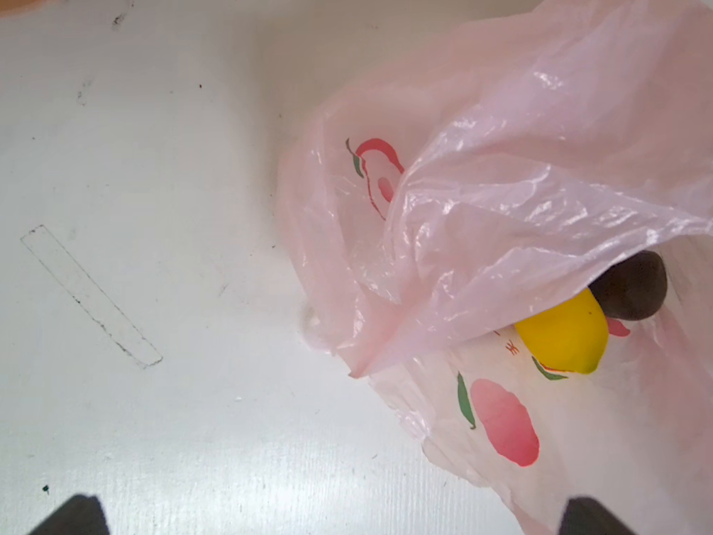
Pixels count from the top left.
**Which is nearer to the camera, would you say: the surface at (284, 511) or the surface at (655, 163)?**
In this photo, of the surface at (284, 511) and the surface at (655, 163), the one closer to the camera is the surface at (655, 163).

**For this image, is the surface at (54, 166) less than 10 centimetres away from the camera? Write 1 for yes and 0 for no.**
0

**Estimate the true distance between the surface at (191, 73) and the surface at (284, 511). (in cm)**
Taking depth into account, the surface at (191, 73) and the surface at (284, 511) are 25.5 centimetres apart.

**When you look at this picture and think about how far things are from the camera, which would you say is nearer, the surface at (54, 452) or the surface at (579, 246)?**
Comparing the surface at (54, 452) with the surface at (579, 246), the nearer to the camera is the surface at (579, 246).

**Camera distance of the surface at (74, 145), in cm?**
In camera coordinates, the surface at (74, 145) has a depth of 23.5 centimetres.

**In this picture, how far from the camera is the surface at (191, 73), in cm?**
The photo places the surface at (191, 73) at a depth of 26.3 centimetres.

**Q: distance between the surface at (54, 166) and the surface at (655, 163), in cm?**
A string stretched from the surface at (54, 166) to the surface at (655, 163) would measure 27.6 centimetres.

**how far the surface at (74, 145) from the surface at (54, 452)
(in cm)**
Taking depth into account, the surface at (74, 145) and the surface at (54, 452) are 14.6 centimetres apart.

